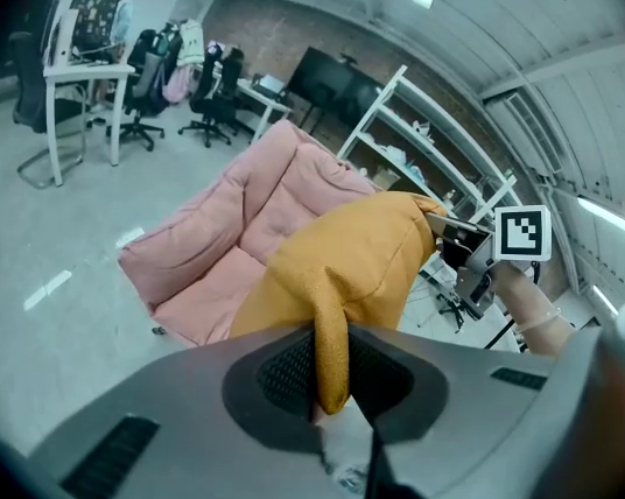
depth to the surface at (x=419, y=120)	74.0 inches
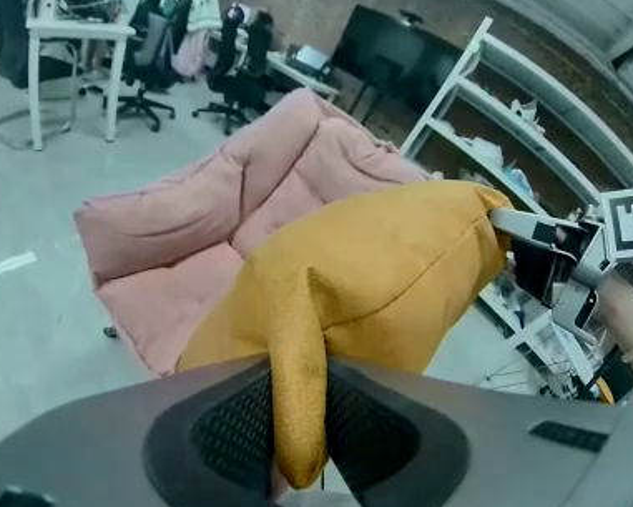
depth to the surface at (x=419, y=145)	96.2 inches
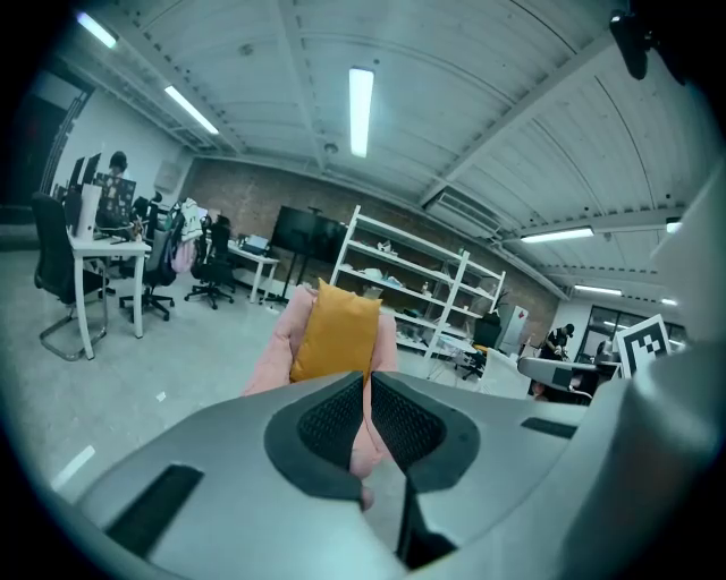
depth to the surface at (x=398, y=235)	109.3 inches
